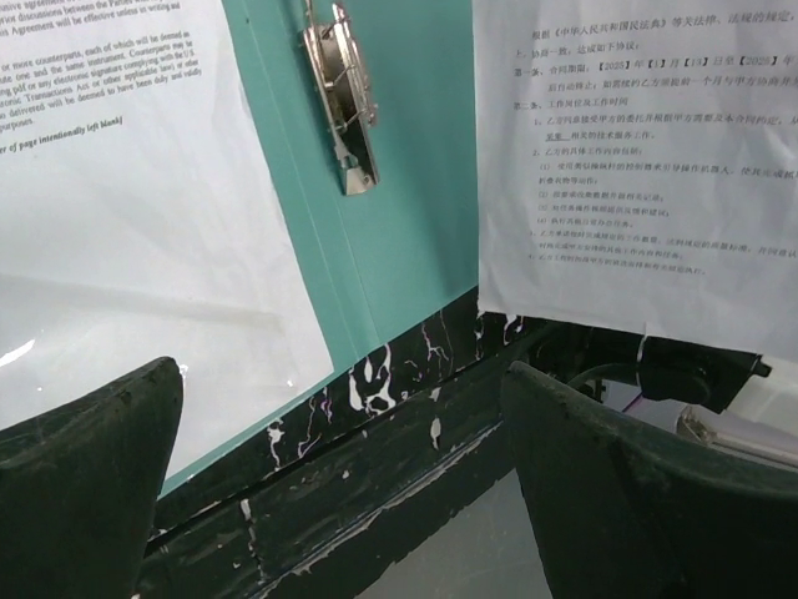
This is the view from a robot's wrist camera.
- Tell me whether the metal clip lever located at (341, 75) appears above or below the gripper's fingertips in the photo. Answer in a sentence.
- In the photo, the metal clip lever located at (341, 75) is above the gripper's fingertips.
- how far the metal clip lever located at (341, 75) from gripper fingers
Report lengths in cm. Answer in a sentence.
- The fingertips are 21.9cm from the metal clip lever located at (341, 75).
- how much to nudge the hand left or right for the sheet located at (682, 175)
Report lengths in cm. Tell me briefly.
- For the sheet located at (682, 175): 17.2cm to the right.
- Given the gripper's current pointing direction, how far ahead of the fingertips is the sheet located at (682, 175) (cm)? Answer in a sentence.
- It's 14.2cm.
